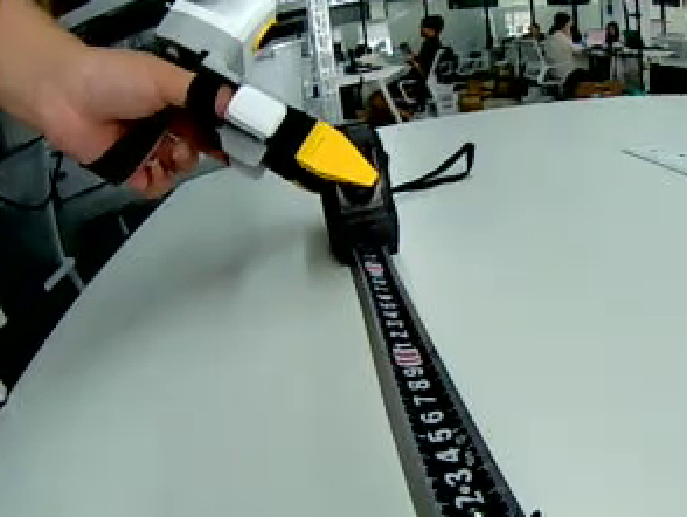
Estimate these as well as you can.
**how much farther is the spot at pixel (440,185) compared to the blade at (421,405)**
27.7 centimeters

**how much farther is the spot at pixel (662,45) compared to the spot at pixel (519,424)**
415.4 centimeters

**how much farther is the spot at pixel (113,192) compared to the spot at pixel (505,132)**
78.2 centimeters

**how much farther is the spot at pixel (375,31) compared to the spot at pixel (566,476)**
547.2 centimeters

